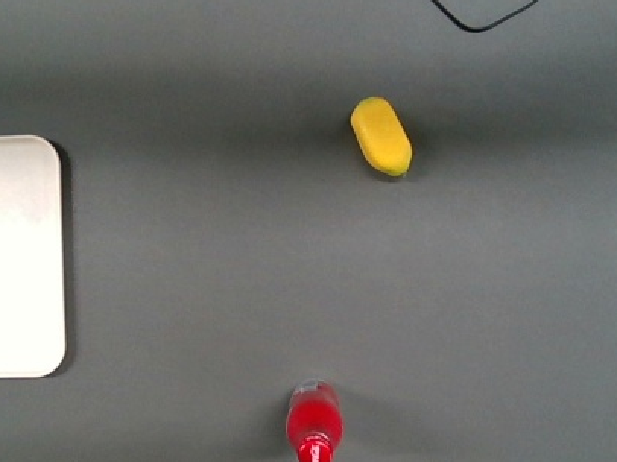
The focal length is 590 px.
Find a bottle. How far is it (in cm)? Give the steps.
Position in the image: (313, 424)
Edges: (286, 426), (342, 426)
Span in the image = 342 − 286 = 56 px
Physical span ≈ 5.0 cm
Depth = focal length × physical span ÷ span in the image = 590 × 5.0 ÷ 56 = 52.7 cm
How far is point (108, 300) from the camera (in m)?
0.647
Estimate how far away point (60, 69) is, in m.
0.647
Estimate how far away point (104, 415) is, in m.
0.649
